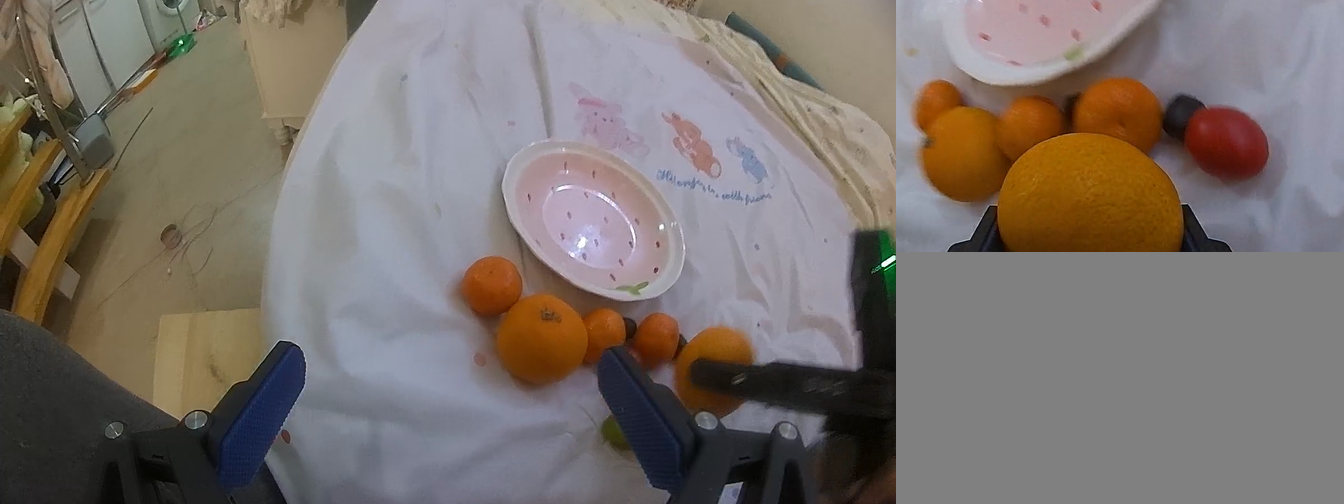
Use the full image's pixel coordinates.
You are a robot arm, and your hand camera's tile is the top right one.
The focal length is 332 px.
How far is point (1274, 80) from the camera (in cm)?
14.6
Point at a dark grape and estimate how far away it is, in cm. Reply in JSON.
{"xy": [1181, 115], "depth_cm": 15.8}
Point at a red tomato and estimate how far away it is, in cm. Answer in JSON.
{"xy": [1228, 144], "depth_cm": 13.0}
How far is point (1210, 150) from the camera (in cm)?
13.4
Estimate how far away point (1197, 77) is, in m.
0.17
